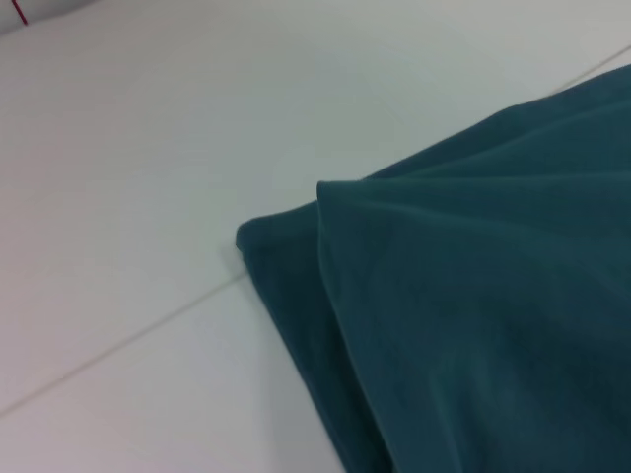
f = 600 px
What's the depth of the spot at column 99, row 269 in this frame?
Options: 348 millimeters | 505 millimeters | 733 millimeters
348 millimeters
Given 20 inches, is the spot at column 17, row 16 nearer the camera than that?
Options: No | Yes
No
